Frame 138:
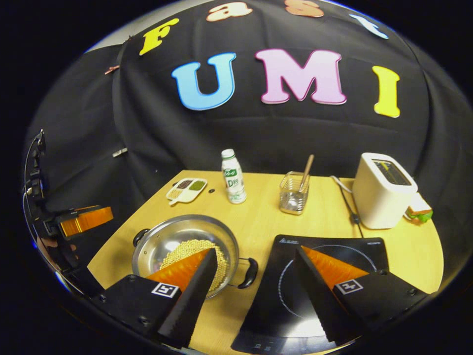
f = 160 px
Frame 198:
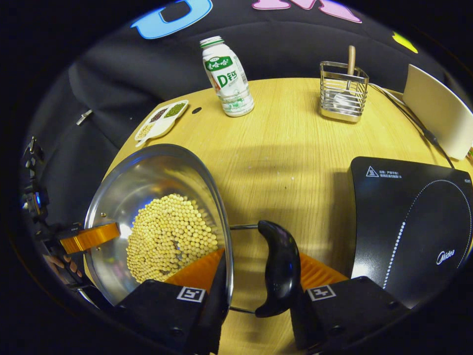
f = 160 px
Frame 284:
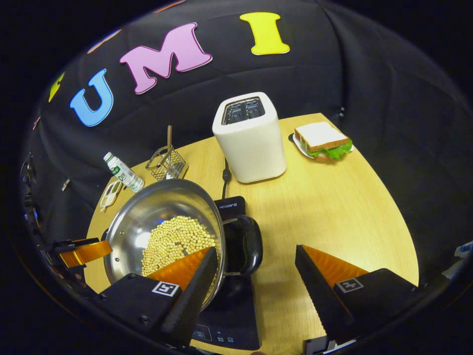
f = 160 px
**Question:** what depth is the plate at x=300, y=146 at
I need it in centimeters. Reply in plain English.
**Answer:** Around 37.7 cm.

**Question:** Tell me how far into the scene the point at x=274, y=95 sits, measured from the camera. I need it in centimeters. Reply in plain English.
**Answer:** Its depth is about 61.5 cm.

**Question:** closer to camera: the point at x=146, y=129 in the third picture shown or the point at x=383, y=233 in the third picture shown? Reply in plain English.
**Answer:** The point at x=383, y=233 in the third picture shown, by the look of it.

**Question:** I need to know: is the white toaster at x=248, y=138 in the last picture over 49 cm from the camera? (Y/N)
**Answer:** N

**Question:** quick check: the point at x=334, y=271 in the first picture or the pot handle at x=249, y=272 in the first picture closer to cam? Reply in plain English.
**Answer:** The nearer one is the point at x=334, y=271 in the first picture.

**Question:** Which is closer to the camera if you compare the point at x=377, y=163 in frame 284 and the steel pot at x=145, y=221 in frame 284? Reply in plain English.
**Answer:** That's the steel pot at x=145, y=221 in frame 284.

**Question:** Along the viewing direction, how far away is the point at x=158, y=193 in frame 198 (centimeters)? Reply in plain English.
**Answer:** Estimated at 22.6 cm.

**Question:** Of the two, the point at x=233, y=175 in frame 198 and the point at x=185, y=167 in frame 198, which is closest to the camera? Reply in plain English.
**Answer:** Going with the point at x=185, y=167 in frame 198.

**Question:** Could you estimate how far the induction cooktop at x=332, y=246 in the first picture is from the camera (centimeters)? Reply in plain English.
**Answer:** Roughly 26.3 cm.

